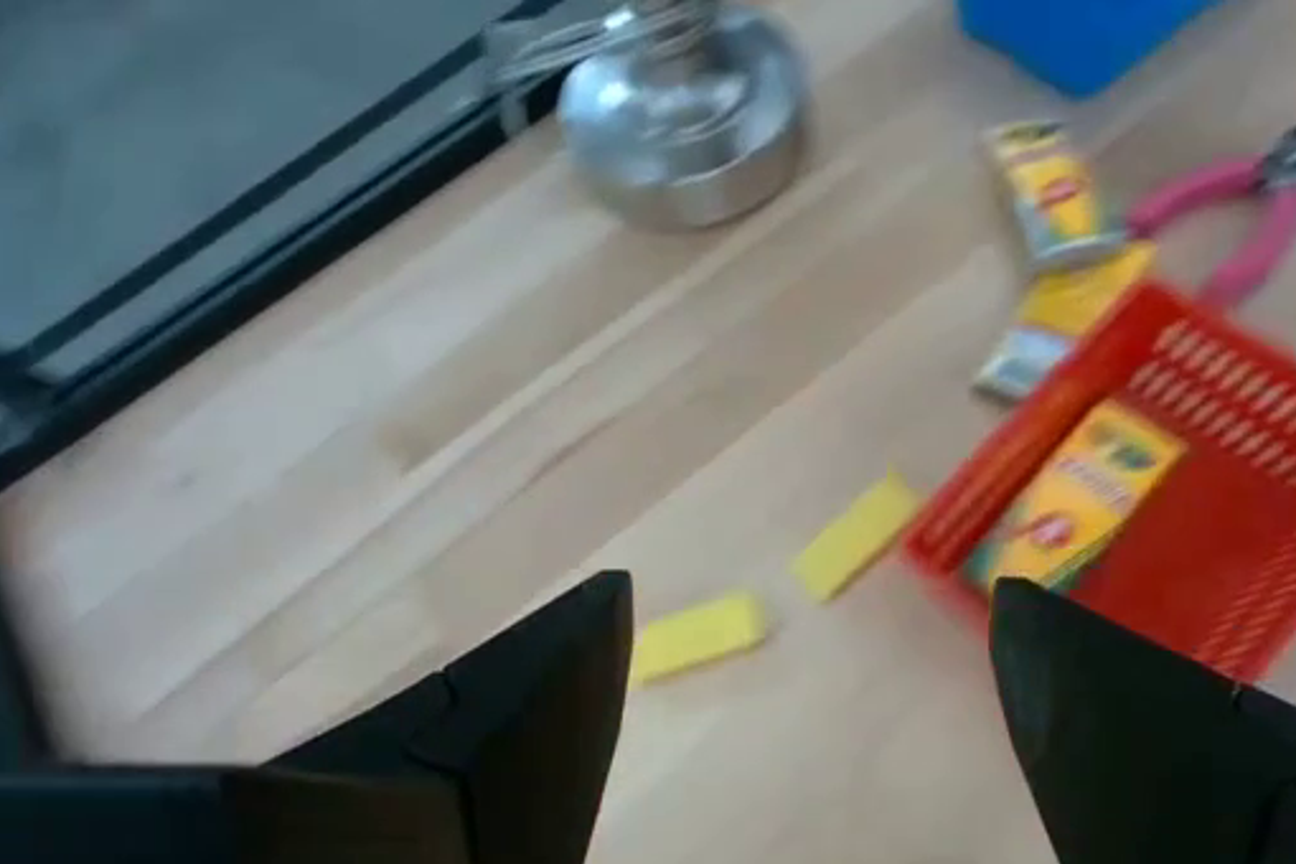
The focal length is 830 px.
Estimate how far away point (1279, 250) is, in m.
0.375
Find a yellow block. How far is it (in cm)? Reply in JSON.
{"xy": [862, 532], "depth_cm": 34.8}
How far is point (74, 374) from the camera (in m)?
0.430
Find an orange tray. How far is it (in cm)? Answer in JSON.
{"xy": [1223, 560], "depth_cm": 32.9}
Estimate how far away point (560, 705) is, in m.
0.076
